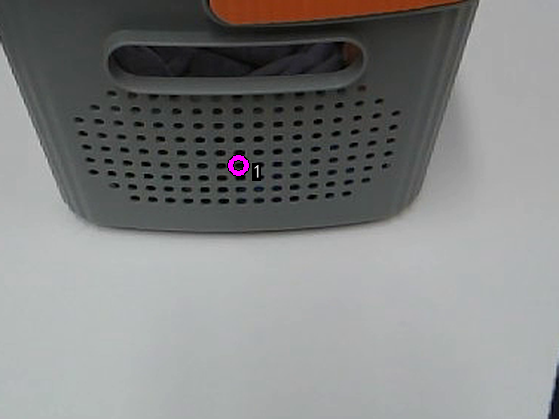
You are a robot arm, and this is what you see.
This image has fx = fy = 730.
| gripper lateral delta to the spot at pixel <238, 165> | Left 0.01 m |
